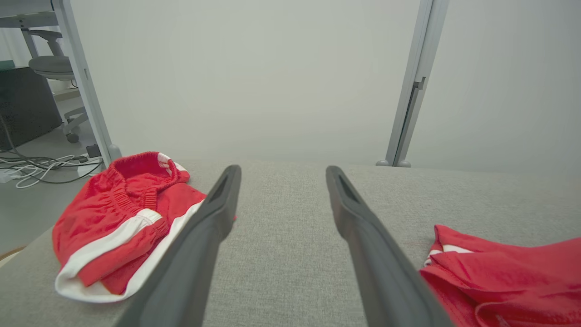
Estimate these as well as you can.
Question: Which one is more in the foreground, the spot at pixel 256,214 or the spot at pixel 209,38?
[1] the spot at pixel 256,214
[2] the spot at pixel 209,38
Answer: 1

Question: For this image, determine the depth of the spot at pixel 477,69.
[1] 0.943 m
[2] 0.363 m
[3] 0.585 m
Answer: 3

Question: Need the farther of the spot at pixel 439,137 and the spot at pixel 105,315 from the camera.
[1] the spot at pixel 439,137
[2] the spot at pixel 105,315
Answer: 1

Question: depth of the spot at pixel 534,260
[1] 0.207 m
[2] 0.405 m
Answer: 1

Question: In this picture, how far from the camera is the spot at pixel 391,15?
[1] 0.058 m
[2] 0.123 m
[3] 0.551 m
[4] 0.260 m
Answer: 3

